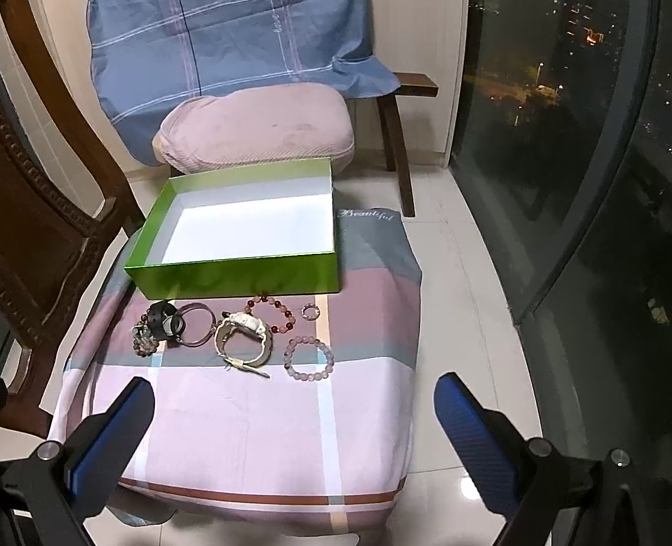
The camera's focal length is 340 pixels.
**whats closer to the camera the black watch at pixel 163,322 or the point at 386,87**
the black watch at pixel 163,322

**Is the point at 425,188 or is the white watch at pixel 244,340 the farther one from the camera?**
the point at 425,188

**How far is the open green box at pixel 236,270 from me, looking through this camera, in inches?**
about 15.0 in

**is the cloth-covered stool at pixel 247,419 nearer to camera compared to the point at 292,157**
yes

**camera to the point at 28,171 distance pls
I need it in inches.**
about 10.5 in

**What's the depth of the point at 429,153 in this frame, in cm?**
about 132.8 cm

